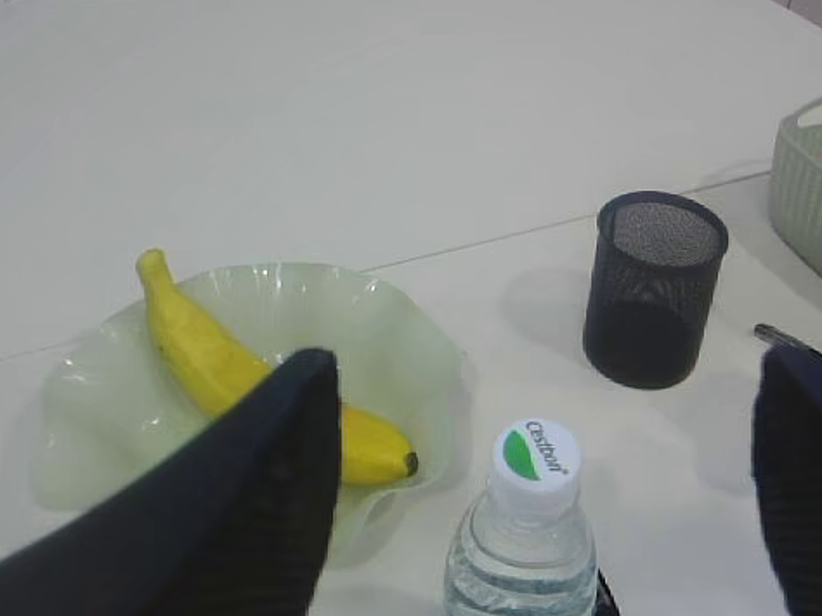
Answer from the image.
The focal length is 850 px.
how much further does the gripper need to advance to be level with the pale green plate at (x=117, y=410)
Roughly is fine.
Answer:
0.30 metres.
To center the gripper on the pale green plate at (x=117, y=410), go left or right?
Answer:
Left.
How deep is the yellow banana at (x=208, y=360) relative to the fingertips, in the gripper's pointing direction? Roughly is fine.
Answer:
0.32 metres.
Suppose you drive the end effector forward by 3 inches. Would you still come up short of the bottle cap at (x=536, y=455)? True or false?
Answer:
True.
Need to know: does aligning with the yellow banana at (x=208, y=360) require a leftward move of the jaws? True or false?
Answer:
True.
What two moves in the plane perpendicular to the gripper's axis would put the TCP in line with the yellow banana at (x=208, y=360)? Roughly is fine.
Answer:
0.19 metres left, 0.20 metres down.
